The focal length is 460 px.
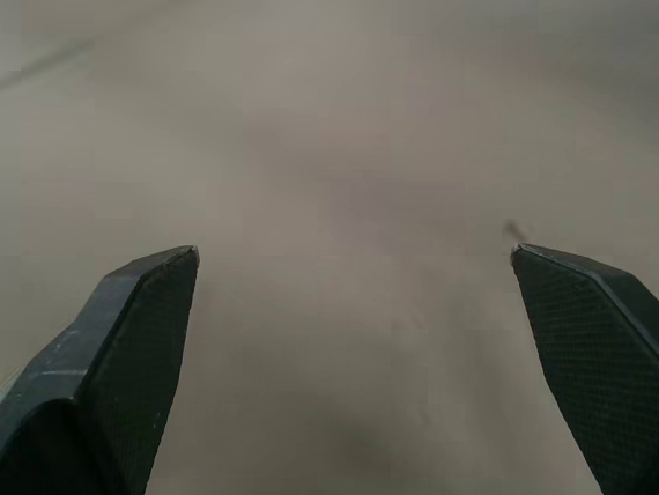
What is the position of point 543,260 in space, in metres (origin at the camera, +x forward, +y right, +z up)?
(0.089, 0.041, -0.003)

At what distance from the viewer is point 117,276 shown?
73mm

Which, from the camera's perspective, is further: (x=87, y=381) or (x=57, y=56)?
(x=57, y=56)

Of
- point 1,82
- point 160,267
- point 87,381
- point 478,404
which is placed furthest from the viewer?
point 1,82

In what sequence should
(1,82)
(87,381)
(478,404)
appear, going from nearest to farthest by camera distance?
1. (87,381)
2. (478,404)
3. (1,82)

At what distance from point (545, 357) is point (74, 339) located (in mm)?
81

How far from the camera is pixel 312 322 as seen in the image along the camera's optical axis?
11.2 centimetres

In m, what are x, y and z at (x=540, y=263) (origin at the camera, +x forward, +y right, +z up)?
(0.090, 0.041, -0.003)

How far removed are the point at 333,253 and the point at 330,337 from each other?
2.6 cm

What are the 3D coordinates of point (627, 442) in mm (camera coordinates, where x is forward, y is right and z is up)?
(66, 42, -28)

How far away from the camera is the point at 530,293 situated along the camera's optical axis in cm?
9.6

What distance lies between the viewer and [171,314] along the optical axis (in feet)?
0.27

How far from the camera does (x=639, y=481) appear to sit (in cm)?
6.3

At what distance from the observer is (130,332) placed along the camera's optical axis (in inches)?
2.58

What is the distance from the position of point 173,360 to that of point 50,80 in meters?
0.17

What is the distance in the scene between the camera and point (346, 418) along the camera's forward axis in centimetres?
9.7

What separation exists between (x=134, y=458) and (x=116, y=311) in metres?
0.02

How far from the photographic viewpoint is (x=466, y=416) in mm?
97

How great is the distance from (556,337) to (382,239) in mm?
57

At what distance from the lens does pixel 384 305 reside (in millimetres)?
117

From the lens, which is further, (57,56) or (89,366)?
(57,56)

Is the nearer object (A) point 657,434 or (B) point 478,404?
(A) point 657,434
